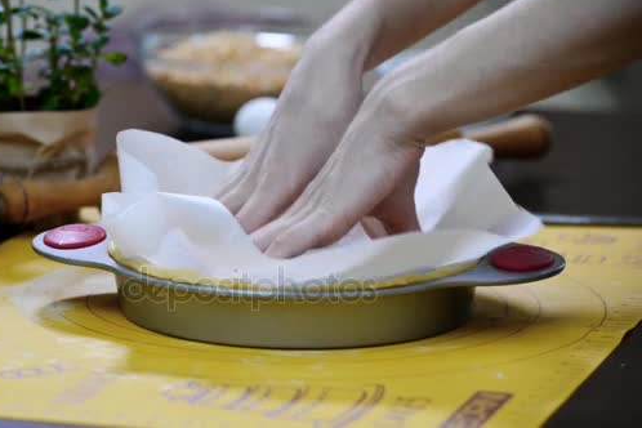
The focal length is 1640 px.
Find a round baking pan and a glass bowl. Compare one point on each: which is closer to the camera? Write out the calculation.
Round baking pan: pixel (295, 306), depth ≈ 97.7 cm
Glass bowl: pixel (219, 68), depth ≈ 160.7 cm
Depths: 97.7 < 160.7
Closer: round baking pan
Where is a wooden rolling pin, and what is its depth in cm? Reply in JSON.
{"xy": [231, 150], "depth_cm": 133.4}
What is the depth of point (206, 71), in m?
1.61
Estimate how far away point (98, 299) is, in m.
1.09
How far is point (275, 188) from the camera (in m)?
1.09
